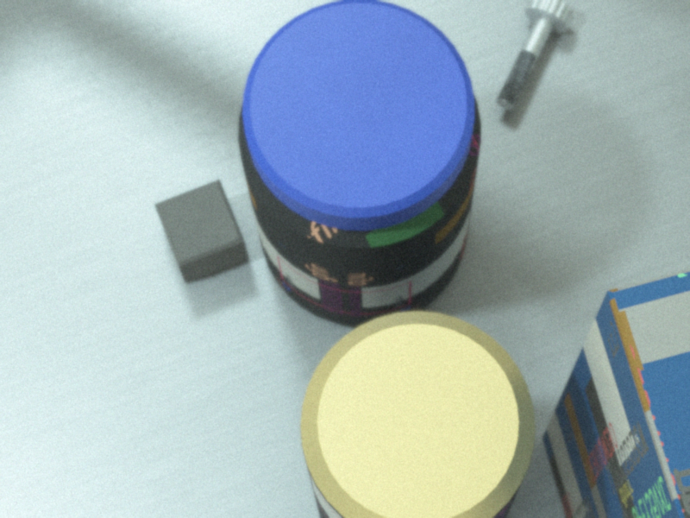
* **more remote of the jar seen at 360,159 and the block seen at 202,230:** the block
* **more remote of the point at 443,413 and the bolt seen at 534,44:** the bolt seen at 534,44
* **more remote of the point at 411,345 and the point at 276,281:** the point at 276,281
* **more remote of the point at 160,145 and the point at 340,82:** the point at 160,145
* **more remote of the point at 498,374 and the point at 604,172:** the point at 604,172
